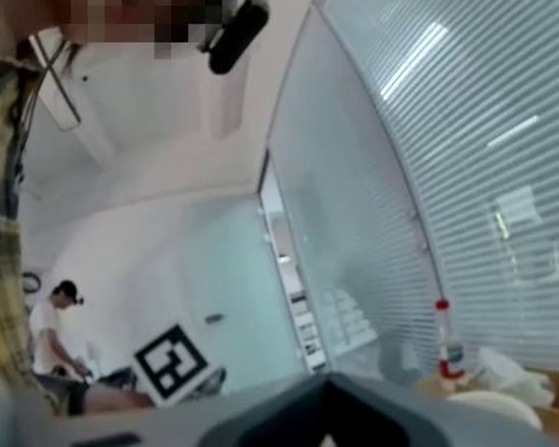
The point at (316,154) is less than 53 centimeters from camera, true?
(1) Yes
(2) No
2
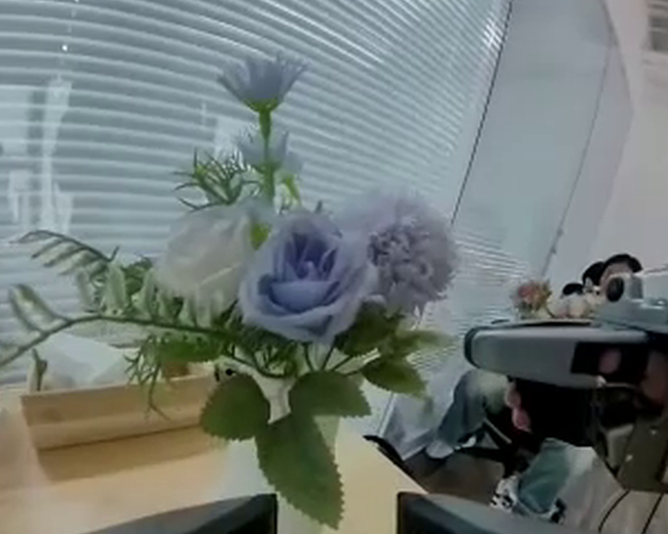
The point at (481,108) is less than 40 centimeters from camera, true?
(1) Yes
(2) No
2
